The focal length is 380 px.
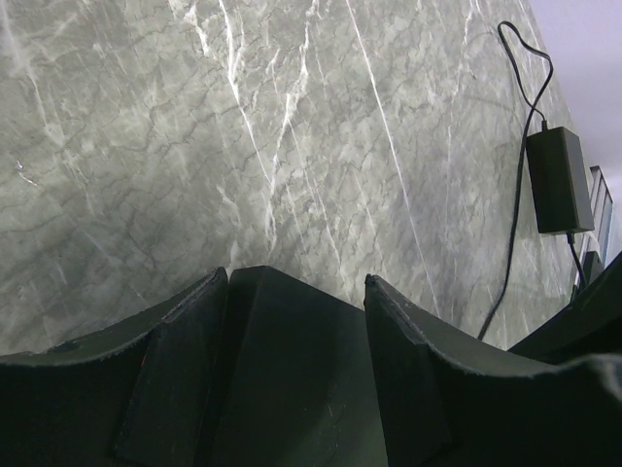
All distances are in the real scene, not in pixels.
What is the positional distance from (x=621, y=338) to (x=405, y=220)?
4.89 inches

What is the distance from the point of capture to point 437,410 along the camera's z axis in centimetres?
6.6

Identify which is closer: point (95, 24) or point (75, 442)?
point (75, 442)

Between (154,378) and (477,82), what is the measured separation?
0.367 metres

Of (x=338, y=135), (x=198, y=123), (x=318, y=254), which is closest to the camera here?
(x=198, y=123)

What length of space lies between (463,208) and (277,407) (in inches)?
8.74

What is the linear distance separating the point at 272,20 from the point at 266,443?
19.1 centimetres

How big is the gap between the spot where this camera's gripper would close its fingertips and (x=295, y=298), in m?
0.007

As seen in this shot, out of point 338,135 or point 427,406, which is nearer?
point 427,406

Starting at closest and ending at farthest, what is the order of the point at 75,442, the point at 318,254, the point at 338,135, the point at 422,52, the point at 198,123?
1. the point at 75,442
2. the point at 198,123
3. the point at 318,254
4. the point at 338,135
5. the point at 422,52

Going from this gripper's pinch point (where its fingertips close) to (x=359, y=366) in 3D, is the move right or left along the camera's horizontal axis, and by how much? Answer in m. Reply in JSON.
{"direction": "right", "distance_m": 0.027}

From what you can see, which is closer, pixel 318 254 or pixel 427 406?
pixel 427 406

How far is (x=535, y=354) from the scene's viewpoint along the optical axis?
0.553ft

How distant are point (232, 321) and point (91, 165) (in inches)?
2.86

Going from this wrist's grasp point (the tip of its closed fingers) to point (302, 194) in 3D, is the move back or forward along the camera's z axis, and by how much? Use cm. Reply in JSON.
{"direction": "forward", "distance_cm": 4.0}

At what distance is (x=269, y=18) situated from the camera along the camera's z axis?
0.629 feet

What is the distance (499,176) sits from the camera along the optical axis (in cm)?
34.7

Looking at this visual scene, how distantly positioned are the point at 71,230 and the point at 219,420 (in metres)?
0.078

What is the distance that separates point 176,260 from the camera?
0.471 feet

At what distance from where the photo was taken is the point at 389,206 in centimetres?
23.3

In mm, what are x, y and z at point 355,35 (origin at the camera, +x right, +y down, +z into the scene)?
(28, -125, 236)

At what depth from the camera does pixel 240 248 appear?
0.532ft

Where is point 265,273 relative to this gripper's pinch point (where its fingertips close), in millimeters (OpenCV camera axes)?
(-10, -4, -8)

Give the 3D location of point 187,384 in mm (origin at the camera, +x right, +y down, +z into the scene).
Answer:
(-34, 41, 105)

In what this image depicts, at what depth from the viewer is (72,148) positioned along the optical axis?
0.126 m

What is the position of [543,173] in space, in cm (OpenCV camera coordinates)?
(24.1, -6.4, 38.8)

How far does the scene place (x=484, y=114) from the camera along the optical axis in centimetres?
34.6
